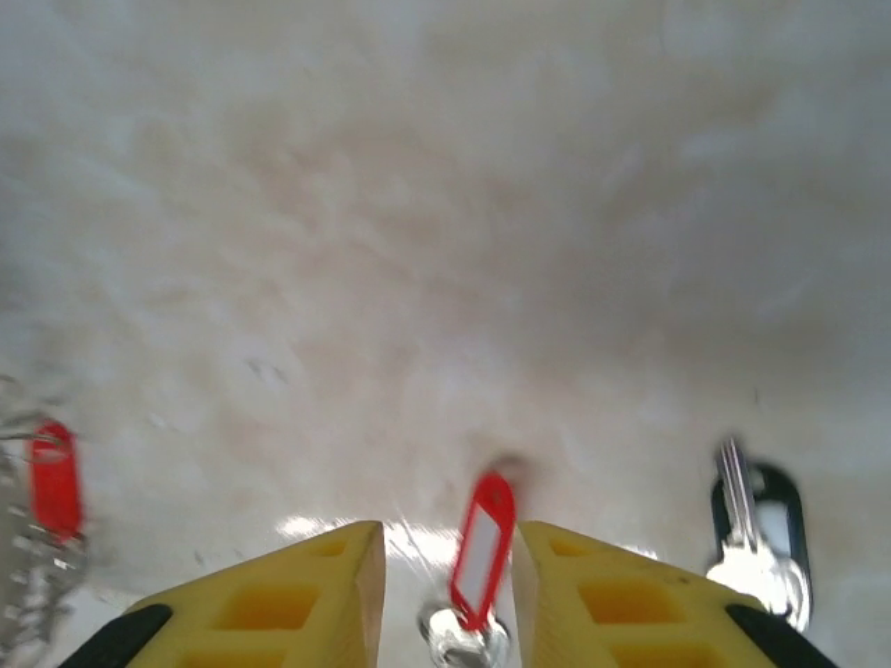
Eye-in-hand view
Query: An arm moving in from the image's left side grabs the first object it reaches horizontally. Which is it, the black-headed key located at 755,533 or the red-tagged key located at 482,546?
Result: The red-tagged key.
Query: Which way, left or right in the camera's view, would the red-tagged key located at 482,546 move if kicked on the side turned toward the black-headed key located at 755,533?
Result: Left.
